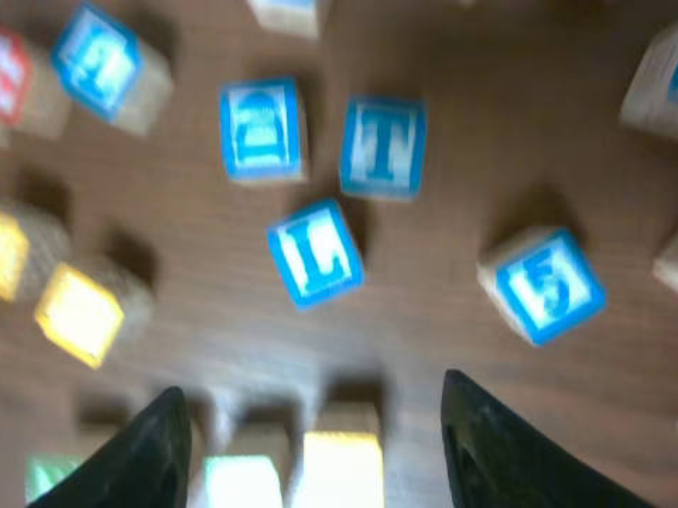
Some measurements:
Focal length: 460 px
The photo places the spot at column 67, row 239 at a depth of 8 inches.
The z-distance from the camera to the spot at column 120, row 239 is 8 inches.
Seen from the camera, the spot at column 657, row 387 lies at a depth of 8 inches.
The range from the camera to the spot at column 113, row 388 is 9 inches.
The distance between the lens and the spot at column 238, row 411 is 8 inches.
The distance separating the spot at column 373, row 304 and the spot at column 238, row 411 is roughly 3 inches.
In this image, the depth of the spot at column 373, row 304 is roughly 8 inches.
